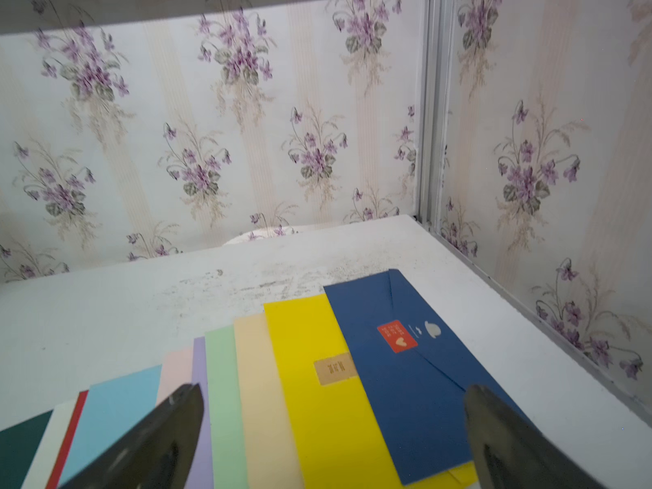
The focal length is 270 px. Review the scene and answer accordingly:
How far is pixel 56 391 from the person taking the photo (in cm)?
27.2

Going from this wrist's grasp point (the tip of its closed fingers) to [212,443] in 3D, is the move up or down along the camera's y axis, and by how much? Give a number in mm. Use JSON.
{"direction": "down", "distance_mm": 95}

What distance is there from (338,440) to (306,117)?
45.9 cm

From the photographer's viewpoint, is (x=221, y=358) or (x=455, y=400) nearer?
(x=455, y=400)

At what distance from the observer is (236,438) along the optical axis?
0.709ft

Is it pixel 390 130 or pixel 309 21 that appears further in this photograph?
pixel 390 130

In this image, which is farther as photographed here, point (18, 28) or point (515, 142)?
point (18, 28)

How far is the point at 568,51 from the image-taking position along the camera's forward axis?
280 mm

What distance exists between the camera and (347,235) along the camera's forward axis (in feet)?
1.662

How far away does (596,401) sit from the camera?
21.2 cm

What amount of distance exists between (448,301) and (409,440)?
0.551 ft

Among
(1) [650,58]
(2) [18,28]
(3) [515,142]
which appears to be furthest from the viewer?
(2) [18,28]

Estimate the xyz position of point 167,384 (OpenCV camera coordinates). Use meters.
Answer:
(-0.153, 0.126, 0.265)

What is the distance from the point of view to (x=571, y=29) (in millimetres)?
273

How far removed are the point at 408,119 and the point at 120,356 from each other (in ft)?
1.839

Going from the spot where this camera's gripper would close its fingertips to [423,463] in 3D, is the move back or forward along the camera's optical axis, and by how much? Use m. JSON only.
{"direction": "forward", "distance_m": 0.093}

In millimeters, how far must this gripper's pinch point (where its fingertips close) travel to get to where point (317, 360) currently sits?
182

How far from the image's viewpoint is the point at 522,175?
360mm

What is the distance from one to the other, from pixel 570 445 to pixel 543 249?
0.219 m

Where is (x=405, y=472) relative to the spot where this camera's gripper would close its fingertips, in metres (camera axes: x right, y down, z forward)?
(0.052, 0.093, 0.089)

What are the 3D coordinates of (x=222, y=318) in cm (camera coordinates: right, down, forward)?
(-13.0, 8.6, 34.3)

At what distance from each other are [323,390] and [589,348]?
0.293 metres

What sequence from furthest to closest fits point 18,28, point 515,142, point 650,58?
1. point 18,28
2. point 515,142
3. point 650,58

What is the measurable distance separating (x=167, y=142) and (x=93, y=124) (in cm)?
11.2

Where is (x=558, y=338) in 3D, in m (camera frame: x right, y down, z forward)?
(0.275, 0.104, 0.324)

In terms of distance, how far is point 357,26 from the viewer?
44.9 cm

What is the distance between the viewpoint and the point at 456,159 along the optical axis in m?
0.487
